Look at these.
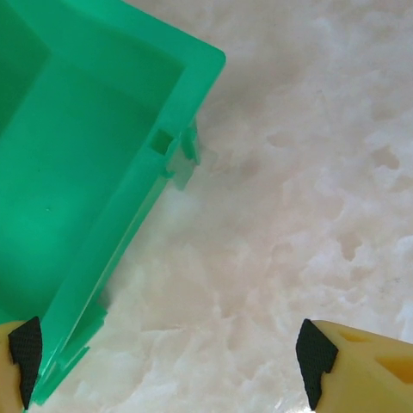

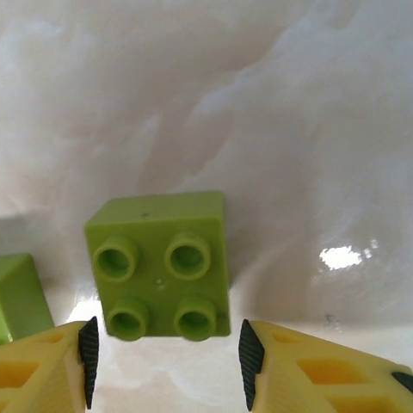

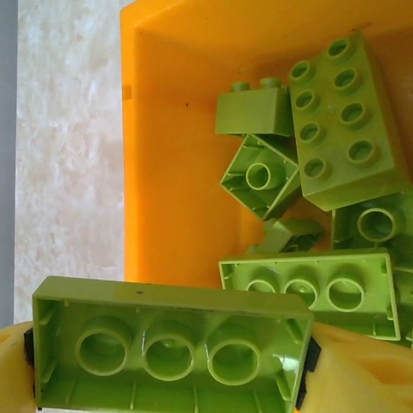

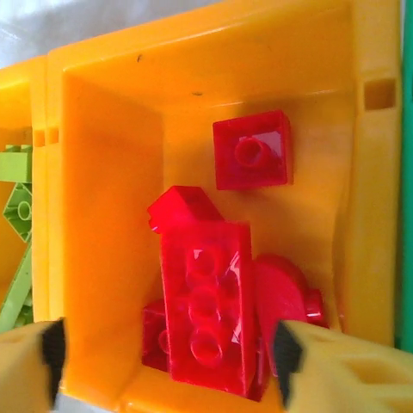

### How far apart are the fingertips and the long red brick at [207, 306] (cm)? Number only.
3.8

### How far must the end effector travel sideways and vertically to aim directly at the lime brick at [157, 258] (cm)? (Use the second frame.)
left: 0.3, then up: 2.8

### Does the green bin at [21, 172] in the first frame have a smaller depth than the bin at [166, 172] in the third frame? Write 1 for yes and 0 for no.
0

